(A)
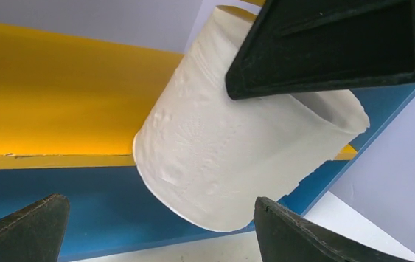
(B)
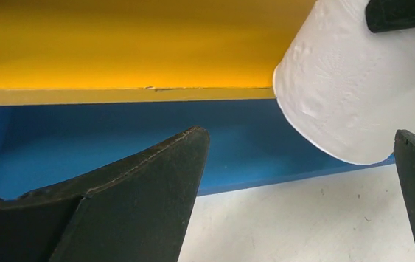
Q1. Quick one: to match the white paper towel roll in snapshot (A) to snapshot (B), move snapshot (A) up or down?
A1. up

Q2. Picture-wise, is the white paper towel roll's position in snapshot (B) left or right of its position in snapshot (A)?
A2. right

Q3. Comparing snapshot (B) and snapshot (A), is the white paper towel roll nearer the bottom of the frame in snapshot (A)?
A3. yes

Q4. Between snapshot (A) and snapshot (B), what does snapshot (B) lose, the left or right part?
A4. right

